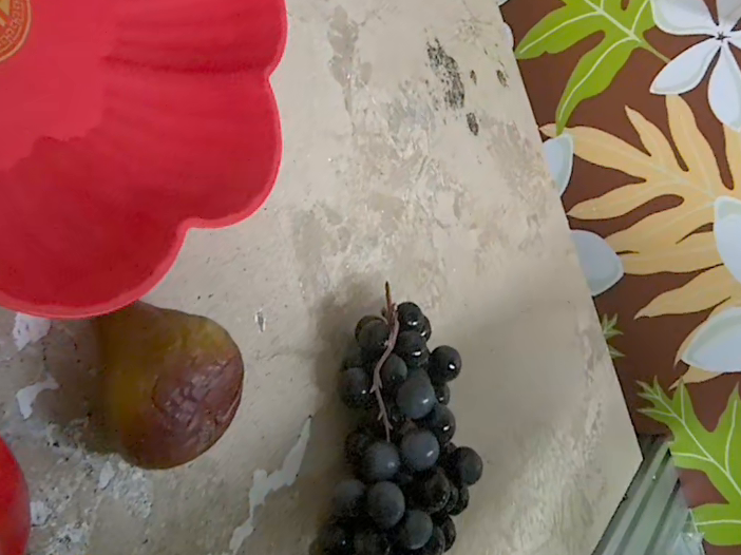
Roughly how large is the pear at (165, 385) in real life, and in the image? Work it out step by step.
Actual span ≈ 4.9 cm
Edge pixels: (101, 388), (242, 382)
Apparent span = √((242 - 101)² + (388 - 382)²) = 141 px
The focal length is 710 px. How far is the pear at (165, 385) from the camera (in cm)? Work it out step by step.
Distance = focal length × actual span / apparent span = 710 × 4.9 / 141 = 24.7 cm
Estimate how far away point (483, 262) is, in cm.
54.0
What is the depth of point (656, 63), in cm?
70.6
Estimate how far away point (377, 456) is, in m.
0.332
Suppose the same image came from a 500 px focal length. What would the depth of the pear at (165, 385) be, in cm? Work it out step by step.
Distance = focal length × actual span / apparent span = 500 × 4.9 / 141 = 17.4 cm
